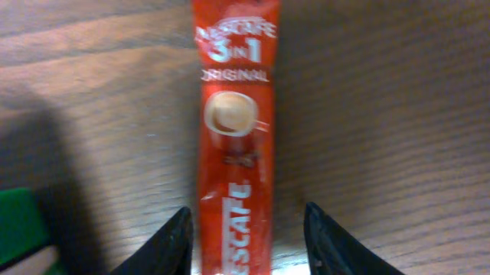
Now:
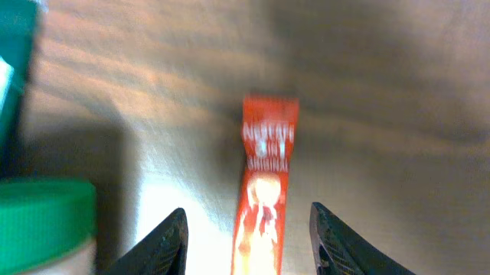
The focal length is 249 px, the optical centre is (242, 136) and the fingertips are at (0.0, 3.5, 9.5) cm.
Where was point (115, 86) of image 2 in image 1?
[24, 66]
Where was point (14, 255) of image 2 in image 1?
out of view
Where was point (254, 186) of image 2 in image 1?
[215, 108]
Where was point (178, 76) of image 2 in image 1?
[86, 20]
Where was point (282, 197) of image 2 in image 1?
[263, 122]
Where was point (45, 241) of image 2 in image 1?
out of view
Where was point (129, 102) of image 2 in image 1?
[45, 78]
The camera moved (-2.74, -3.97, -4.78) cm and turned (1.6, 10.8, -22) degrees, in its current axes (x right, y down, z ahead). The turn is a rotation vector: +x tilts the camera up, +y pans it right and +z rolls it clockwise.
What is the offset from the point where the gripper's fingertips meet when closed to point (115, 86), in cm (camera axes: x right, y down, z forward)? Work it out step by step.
Match in image 1: (24, 66)
Lens distortion: small
Corrected for the turn = (24, 66) rotated by (-1.6, -10.8, 22) degrees = (-18, -40)
Disparity in x = -18 - 115 = -133 px
Pixels from centre = -18 - 242 = -260 px
Depth = (focal length * move right - pixels from centre * move ahead) / disparity = (249 * (-2.74) - (-260) * (-4.78)) / (-133) = (-682.26 - 1242.8) / (-133) = -1925.06 / (-133) = 14.5 cm
Right of the camera = (x - centre x) * depth / focal length = (115 - 242) * 14.5 / 249 = -7.4 cm
Down from the camera = (y - centre y) * depth / focal length = (86 - 136) * 14.5 / 249 = -2.9 cm
Offset = (right, down, depth) - fingertips = (-7.4, -2.9, 14.5) - (0.0, 3.5, 9.5) = (-7.4, -6.4, 5.0) cm
Between the fingers? no
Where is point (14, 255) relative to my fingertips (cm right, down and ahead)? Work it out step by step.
Match in image 1: out of view, so can't triangulate
Depth: about 8.9 cm
Right of the camera = (x - centre x) * depth / focal length = (14 - 242) * 8.9 / 249 = -8.1 cm
Down from the camera = (y - centre y) * depth / focal length = (255 - 136) * 8.9 / 249 = 4.3 cm
Offset = (right, down, depth) - fingertips = (-8.1, 4.3, 8.9) - (0.0, 3.5, 9.5) = (-8.1, 0.8, -0.6) cm
Between the fingers? no
